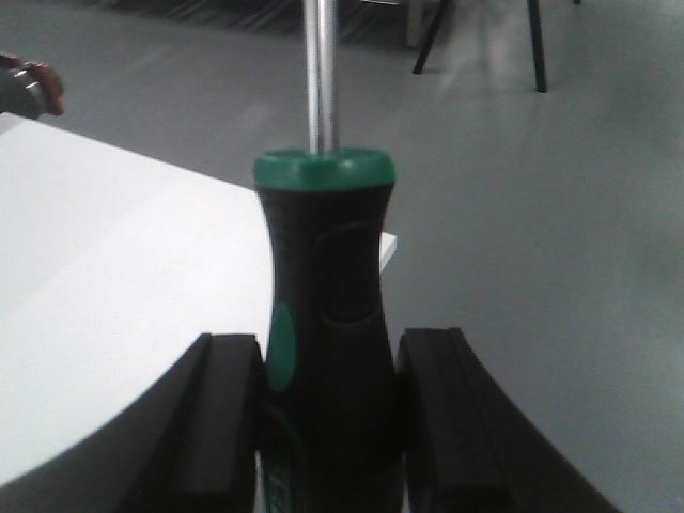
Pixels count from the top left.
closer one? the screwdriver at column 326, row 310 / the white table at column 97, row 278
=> The screwdriver
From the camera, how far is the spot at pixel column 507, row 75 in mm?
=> 2319 mm
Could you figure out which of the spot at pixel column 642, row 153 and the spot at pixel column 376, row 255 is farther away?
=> The spot at pixel column 642, row 153
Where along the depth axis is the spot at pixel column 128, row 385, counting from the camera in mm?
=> 467 mm
